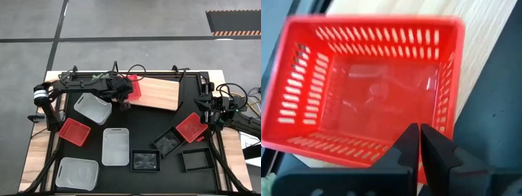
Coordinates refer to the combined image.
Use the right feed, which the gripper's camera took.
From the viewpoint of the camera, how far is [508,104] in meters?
0.19

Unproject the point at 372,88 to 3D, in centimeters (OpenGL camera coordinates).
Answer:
(-2.3, 1.2, -23.1)

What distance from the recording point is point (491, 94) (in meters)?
0.20

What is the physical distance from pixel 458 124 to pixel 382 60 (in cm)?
12.3

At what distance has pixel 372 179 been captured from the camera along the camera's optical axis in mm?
36

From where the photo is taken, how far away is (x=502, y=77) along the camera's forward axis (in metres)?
0.20

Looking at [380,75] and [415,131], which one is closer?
[415,131]

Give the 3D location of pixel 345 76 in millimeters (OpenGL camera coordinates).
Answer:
(-60, 29, -242)

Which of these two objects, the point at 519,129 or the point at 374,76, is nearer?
the point at 519,129

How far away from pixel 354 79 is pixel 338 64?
3.2 cm

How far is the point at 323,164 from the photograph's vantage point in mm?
239

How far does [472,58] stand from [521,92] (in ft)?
0.22

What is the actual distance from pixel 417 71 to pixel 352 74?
87 millimetres

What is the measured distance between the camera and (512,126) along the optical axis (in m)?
0.18

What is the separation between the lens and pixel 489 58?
204 mm

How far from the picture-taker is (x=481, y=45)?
20.8 cm

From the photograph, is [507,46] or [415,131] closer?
[415,131]
